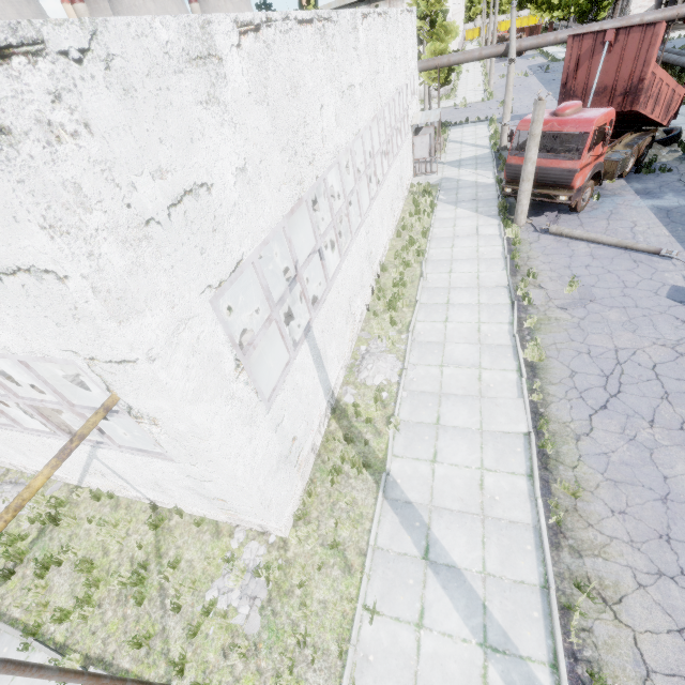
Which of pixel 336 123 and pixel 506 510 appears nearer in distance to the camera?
pixel 506 510

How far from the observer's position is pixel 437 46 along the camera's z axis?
2383cm

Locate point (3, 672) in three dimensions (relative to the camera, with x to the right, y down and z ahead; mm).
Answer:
(-3462, 3374, 3500)

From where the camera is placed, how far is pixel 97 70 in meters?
3.10

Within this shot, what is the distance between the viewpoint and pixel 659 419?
24.8 feet

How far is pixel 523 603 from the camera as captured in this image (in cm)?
570

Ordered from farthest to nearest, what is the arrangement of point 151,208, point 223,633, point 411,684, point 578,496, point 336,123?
point 336,123, point 578,496, point 223,633, point 411,684, point 151,208

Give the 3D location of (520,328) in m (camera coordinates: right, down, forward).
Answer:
(5.40, -0.44, 10.38)

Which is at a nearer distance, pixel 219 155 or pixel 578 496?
pixel 219 155

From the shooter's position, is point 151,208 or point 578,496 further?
point 578,496

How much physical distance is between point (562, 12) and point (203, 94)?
260 ft

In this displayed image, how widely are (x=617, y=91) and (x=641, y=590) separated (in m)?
17.2

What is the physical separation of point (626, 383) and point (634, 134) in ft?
50.3

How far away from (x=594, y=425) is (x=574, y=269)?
6650 mm

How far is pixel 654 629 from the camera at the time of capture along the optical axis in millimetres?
5188

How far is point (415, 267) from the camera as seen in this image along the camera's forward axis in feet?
46.1

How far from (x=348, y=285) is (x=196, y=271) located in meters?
6.33

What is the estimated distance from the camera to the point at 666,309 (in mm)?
9844

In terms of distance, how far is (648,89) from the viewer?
43.8ft

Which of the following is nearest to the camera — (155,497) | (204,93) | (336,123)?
(204,93)

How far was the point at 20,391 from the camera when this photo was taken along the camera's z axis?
5820mm

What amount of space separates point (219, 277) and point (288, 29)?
16.8 ft

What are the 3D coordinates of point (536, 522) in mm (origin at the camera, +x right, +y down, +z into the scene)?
(3698, 3433, 6520)
